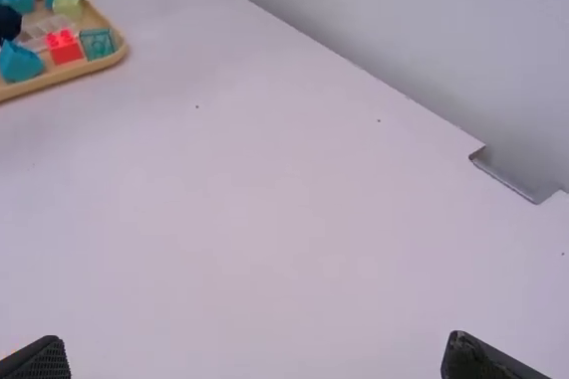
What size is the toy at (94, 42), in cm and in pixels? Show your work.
Actual size ≈ 3.3 cm
Opposite edges: (83, 46), (111, 37)
Size in pixels = √((111 − 83)² + (46 − 37)²) = 29 px
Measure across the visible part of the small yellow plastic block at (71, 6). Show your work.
Actual size ≈ 3.5 cm
Opposite edges: (53, 6), (81, 6)
Size in pixels = 81 − 53 = 28 px
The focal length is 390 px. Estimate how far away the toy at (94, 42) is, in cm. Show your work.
Depth = focal length × actual size / size in pixels = 390 × 3.3 / 29 = 44.4 cm
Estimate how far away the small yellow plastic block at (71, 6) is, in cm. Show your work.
Depth = focal length × actual size / size in pixels = 390 × 3.5 / 28 = 48.8 cm
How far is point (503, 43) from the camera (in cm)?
31.6
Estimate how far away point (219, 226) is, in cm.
28.9
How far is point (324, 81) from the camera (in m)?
0.411
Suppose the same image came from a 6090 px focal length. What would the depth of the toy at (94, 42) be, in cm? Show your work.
Depth = focal length × actual size / size in pixels = 6090 × 3.3 / 29 = 693.0 cm
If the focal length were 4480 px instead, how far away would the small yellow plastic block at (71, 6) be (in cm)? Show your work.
Depth = focal length × actual size / size in pixels = 4480 × 3.5 / 28 = 560.0 cm
